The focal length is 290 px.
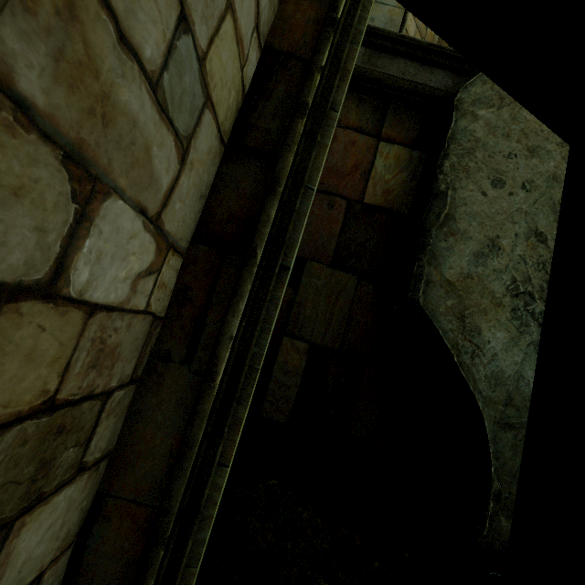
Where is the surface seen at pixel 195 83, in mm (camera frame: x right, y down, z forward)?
(-408, -876, 1227)

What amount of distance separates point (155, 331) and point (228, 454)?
771mm

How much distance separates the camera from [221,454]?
158cm

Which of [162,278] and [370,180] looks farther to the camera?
[370,180]

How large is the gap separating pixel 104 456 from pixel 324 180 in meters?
4.37

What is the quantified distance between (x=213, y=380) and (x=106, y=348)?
518mm

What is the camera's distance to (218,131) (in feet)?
5.21

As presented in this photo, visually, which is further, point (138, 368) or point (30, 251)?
point (138, 368)

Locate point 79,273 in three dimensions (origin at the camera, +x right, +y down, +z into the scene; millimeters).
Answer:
(-646, -57, 890)

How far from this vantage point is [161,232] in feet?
4.32

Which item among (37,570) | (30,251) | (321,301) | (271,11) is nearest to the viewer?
(30,251)

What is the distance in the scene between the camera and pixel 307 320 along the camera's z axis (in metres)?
4.28

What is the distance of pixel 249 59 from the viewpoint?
5.62ft

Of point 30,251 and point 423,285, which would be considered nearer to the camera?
point 30,251

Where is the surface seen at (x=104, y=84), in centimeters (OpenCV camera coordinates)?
(-50, -56, 79)

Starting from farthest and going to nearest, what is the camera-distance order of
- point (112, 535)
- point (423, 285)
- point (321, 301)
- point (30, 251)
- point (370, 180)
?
point (370, 180)
point (321, 301)
point (423, 285)
point (112, 535)
point (30, 251)

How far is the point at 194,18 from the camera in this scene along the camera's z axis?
1091 mm

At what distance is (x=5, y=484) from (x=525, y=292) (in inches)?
185

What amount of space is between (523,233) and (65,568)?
16.8 feet

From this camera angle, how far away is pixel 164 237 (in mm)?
1349

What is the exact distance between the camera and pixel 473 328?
3660mm

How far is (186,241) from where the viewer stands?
158 centimetres

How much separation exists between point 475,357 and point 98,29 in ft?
13.9
